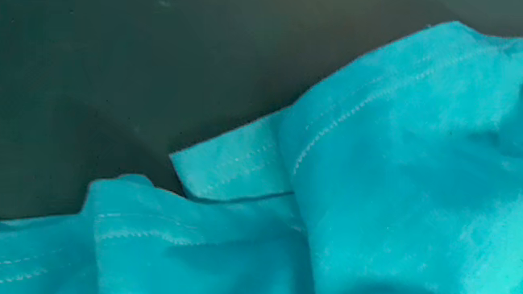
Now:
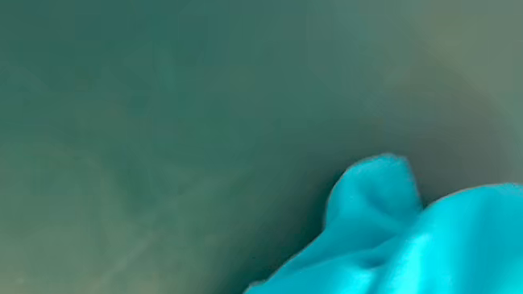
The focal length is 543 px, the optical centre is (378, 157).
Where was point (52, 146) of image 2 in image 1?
out of view
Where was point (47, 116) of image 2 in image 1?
out of view
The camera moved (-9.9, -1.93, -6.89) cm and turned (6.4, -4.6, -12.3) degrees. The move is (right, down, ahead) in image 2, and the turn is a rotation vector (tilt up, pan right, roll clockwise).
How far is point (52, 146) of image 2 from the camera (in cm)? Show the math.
Match in image 1: out of view, so can't triangulate
Depth by eye ≈ 21.2 cm
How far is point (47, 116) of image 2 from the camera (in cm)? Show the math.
Match in image 1: out of view, so can't triangulate
Depth by eye ≈ 21.1 cm
